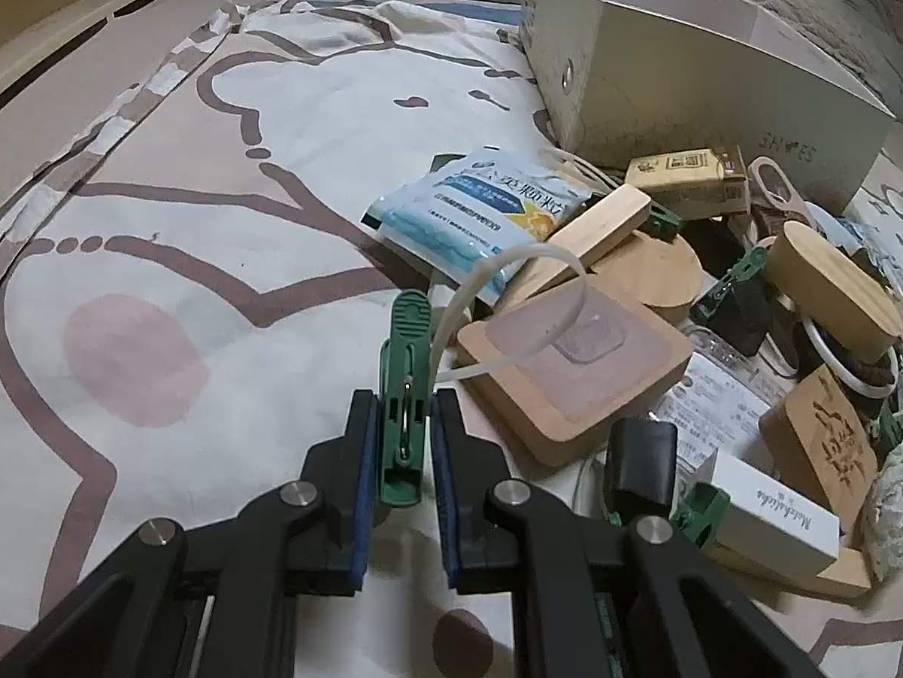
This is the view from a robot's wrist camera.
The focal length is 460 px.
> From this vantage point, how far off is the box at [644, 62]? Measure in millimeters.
223 mm
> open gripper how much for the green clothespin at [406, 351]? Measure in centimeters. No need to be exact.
1 cm
